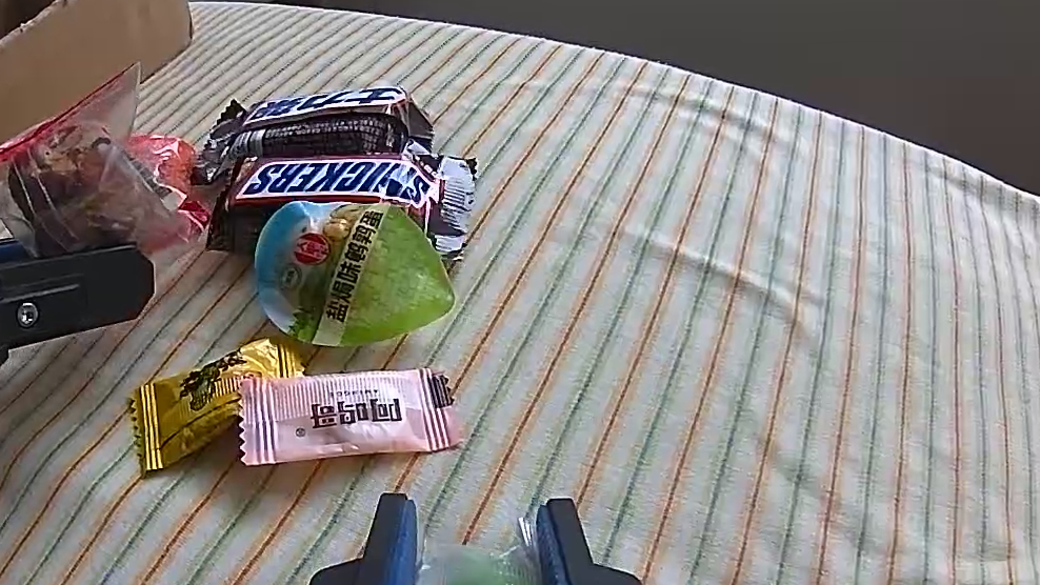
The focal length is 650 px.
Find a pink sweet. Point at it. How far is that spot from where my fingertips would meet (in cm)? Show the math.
Where the fingertips would meet: pixel (472, 530), depth ~ 12.9 cm
Pink sweet: pixel (348, 415), depth ~ 14.2 cm
Forward = object depth - fingertip depth = 14.2 - 12.9 = 1.3 cm
Right of the fingertips ~ -2.7 cm
Down from the fingertips ~ -2.3 cm
Total distance = sqrt(forward**2 + right**2 + down**2) = sqrt(1.3**2 + (-2.7)**2 + (-2.3)**2) = 3.8 cm
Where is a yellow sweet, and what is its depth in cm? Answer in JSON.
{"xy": [196, 399], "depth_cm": 14.5}
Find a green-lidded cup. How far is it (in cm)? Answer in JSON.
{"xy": [359, 277], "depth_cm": 15.9}
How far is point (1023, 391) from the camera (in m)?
0.142
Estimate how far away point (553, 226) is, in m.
0.189
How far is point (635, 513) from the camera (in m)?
0.133
